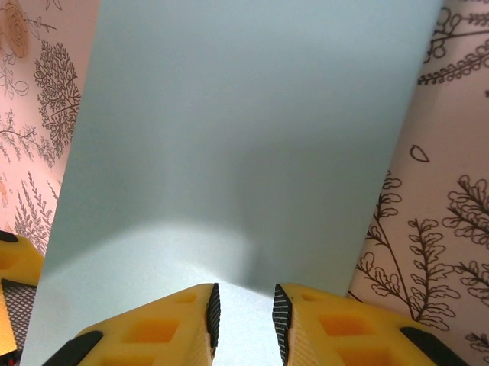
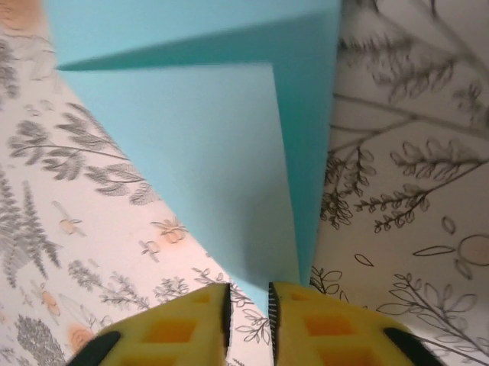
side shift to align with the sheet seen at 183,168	left: 22mm
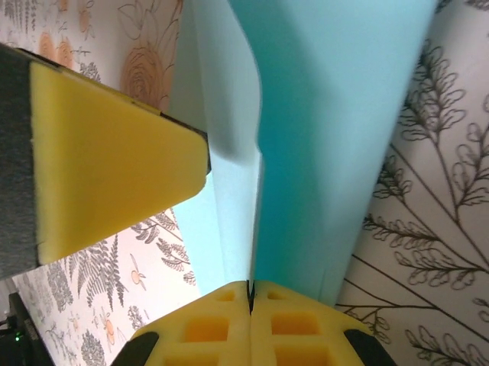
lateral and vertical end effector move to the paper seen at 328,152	right: 21mm, up: 45mm
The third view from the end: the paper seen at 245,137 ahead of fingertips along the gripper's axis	11mm
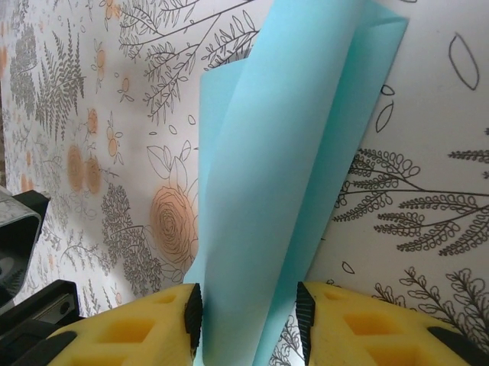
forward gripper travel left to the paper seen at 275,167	7mm
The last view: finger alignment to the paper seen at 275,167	right: 7mm, up: 41mm
